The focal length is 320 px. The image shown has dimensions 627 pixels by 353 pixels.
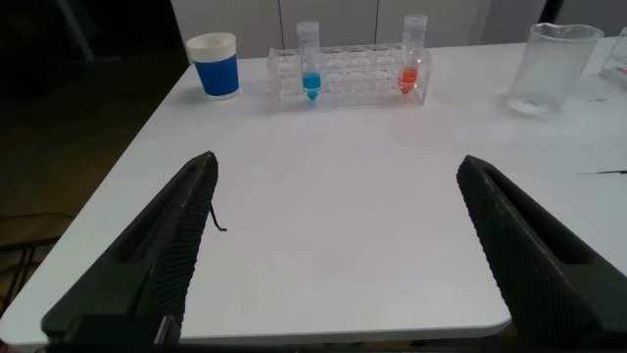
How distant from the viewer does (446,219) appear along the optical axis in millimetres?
317

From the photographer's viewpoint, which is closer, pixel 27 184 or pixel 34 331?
pixel 34 331

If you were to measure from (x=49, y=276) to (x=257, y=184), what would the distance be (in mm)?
216

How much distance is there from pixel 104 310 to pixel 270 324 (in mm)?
211

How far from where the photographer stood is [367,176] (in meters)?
0.37

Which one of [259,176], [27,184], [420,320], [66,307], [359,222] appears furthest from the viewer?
[27,184]

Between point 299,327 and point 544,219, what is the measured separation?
20.7cm

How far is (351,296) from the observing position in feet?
0.86

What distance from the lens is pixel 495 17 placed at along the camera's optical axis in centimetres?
122.6

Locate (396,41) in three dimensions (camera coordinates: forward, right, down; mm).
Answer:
(1294, 364, -548)

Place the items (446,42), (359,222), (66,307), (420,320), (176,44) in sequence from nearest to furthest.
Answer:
(66,307)
(420,320)
(359,222)
(446,42)
(176,44)

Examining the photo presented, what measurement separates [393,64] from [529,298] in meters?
0.44

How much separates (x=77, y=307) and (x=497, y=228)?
0.11m

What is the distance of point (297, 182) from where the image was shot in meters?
0.37

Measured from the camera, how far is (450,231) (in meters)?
0.30

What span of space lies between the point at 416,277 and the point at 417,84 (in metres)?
0.31

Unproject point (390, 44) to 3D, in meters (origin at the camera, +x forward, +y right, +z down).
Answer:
(0.508, 0.133, -0.210)

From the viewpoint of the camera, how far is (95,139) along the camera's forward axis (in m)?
1.93

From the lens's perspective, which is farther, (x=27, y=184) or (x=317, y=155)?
(x=27, y=184)

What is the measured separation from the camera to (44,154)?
6.035 ft

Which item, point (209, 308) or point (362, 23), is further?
point (362, 23)

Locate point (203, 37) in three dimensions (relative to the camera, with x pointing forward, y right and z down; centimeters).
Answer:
(52.2, -17.3, -22.8)

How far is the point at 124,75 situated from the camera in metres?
2.62
